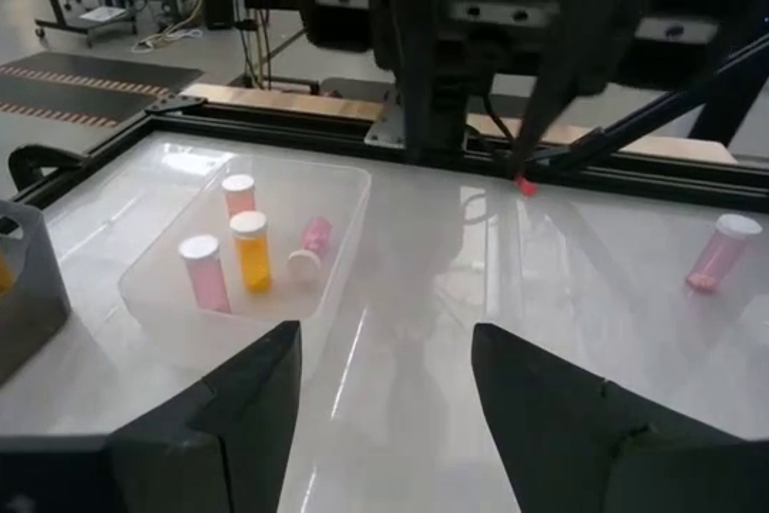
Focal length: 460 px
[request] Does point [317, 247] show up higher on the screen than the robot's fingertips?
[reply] Yes.
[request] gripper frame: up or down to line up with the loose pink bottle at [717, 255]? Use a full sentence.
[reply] In the gripper's frame, the vertical direction toward the loose pink bottle at [717, 255] is down.
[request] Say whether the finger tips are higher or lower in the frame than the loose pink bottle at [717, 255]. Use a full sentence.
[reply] The finger tips are lower in the frame.
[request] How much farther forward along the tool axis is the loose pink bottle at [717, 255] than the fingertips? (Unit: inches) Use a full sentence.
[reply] In the pointing direction, the distance still to close between the jaws and the loose pink bottle at [717, 255] is 9.4 in.
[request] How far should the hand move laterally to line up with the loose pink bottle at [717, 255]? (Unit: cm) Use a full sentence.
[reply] Measured sideways from the fingers, the position of the loose pink bottle at [717, 255] is 27.5 cm to the right.
